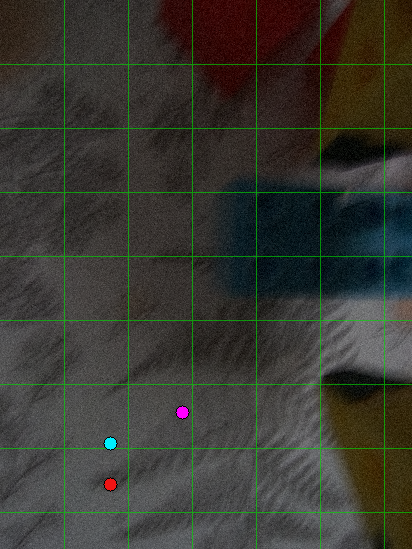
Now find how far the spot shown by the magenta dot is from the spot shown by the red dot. about 0.031 metres
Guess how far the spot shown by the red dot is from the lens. about 0.104 metres
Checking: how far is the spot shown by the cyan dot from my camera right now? about 0.103 metres
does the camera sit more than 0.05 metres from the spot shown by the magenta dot yes
